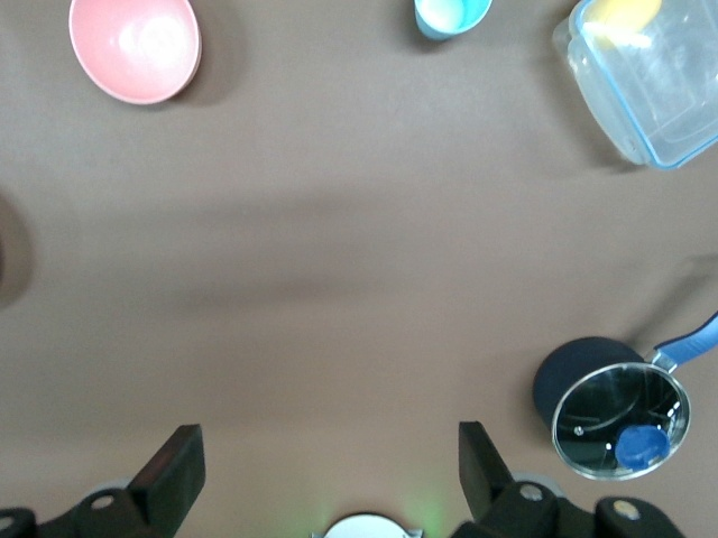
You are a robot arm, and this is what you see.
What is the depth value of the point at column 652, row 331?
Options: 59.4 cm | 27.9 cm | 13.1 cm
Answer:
59.4 cm
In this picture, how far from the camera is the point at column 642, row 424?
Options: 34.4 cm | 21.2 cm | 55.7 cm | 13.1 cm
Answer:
55.7 cm
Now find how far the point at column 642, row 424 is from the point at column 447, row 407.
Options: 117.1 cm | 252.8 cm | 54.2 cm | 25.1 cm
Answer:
25.1 cm
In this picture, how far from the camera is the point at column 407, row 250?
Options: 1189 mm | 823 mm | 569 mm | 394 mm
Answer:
569 mm
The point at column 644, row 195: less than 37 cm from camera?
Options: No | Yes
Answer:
No
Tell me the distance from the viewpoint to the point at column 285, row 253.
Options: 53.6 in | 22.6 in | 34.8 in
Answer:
22.6 in
